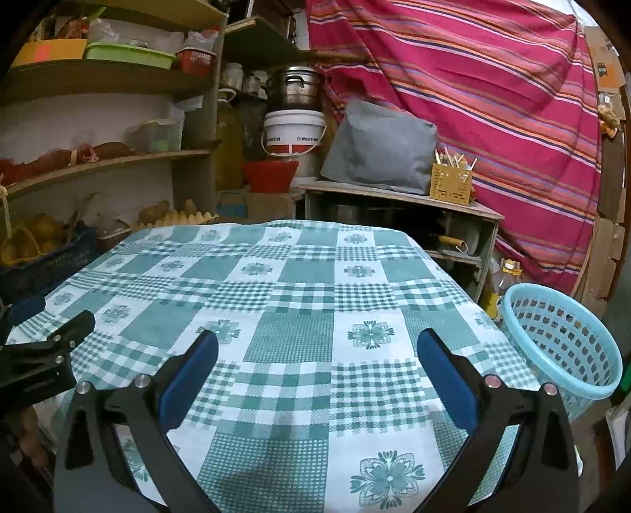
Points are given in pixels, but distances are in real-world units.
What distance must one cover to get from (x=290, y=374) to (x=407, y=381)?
0.333ft

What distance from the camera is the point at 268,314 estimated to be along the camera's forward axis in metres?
0.267

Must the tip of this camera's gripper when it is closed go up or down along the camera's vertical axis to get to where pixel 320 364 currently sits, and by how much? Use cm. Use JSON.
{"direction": "down", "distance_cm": 5.6}

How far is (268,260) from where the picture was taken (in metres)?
0.405

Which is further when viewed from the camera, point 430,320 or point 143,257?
point 143,257

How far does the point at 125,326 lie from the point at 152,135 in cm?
69.6

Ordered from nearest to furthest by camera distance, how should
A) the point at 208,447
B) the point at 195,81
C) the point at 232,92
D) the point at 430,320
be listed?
1. the point at 208,447
2. the point at 430,320
3. the point at 195,81
4. the point at 232,92

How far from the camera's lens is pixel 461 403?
62 millimetres

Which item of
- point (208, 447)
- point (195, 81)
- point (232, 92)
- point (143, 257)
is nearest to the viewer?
point (208, 447)

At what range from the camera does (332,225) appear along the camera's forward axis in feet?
1.827

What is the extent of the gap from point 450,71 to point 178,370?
141.5 centimetres

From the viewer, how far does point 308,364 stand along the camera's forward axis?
0.653ft

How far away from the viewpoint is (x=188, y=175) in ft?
2.908

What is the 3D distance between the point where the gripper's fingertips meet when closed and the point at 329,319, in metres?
0.137

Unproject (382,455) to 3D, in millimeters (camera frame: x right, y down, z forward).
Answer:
(43, 129, 116)

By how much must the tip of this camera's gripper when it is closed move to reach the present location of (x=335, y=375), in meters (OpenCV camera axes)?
(0.015, 0.062, 0.058)

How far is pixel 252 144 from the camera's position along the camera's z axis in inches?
44.36

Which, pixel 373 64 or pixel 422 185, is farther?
pixel 373 64

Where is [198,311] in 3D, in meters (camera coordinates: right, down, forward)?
(-0.141, 0.064, 0.262)

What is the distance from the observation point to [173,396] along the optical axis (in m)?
0.062

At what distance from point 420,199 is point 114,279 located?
2.819 ft

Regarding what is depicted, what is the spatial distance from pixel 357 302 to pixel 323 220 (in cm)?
76.3

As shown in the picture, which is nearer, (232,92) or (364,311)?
(364,311)

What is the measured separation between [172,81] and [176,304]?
0.840 meters

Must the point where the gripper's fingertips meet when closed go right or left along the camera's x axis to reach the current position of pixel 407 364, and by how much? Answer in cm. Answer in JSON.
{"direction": "right", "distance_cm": 8.3}

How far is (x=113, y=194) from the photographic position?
2.106ft

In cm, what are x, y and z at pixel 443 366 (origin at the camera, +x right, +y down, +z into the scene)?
(5.1, 4.3, 8.1)
